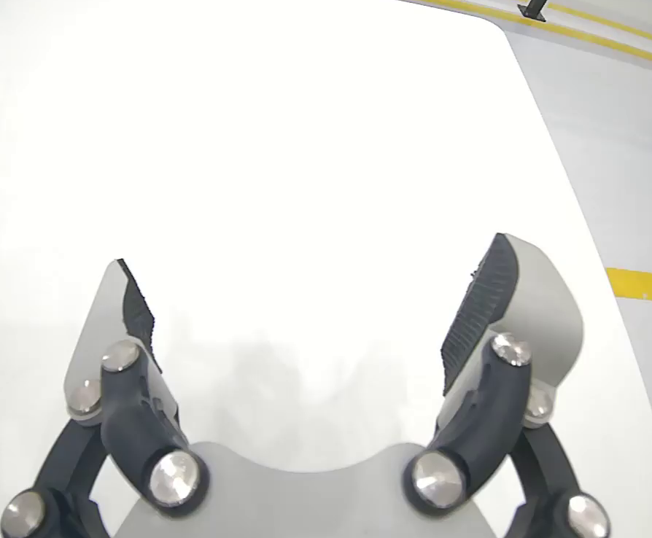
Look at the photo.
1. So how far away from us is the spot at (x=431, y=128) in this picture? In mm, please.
It's roughly 295 millimetres from the lens.
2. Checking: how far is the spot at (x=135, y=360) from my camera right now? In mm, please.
I'd estimate 83 millimetres.
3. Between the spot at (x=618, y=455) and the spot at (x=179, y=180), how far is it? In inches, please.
12.0 inches or so.
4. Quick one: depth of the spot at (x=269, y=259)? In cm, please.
Close to 21.8 centimetres.
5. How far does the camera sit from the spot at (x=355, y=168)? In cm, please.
26.0 centimetres or so.
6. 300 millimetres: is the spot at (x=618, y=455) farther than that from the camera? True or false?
False
